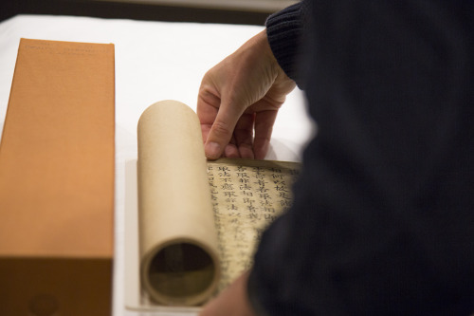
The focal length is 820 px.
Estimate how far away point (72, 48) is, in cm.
94.6
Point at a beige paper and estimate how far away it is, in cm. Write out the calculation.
Position in the image: (175, 207)
Edge pixels: (166, 101), (183, 304)
Size in pixels = √((183 - 166)² + (304 - 101)²) = 204 px
Physical size ≈ 19.0 cm
Depth = focal length · physical size / size in pixels = 820 · 19.0 / 204 = 76.4 cm
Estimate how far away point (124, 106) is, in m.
1.062
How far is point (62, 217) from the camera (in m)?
0.710
